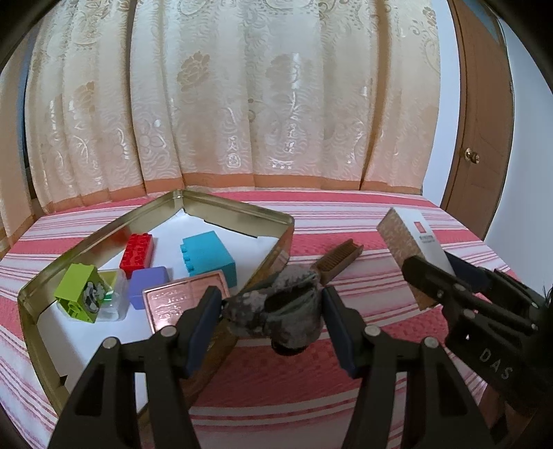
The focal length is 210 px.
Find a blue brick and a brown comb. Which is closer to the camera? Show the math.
Blue brick: at (204, 253), depth: about 20.0 cm
Brown comb: at (338, 258), depth: about 24.5 cm
Depths: 20.0 < 24.5
Answer: blue brick
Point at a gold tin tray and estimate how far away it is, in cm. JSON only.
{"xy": [235, 216], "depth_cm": 28.0}
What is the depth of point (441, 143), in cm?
51.7
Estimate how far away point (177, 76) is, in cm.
30.6
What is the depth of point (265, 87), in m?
0.337
